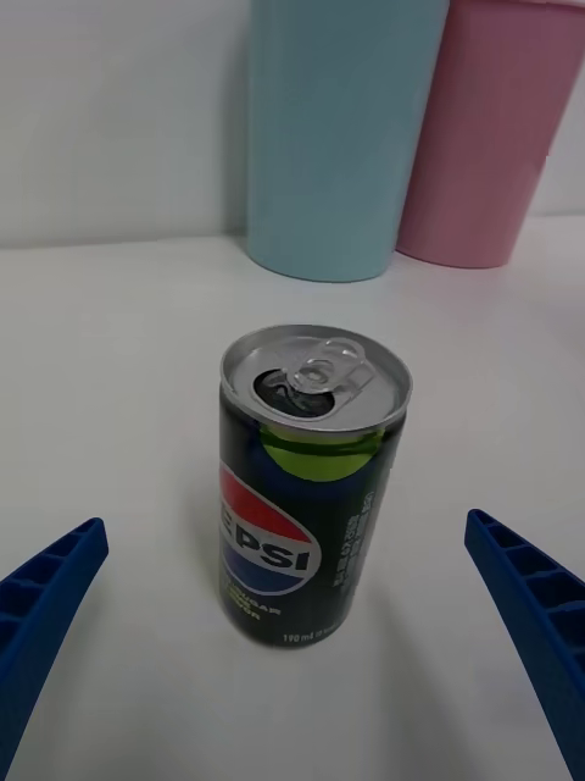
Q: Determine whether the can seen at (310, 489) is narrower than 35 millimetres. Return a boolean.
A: false
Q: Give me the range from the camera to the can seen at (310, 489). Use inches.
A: 4.8 inches or so.
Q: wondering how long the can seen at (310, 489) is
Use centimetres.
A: 11.0 centimetres or so.
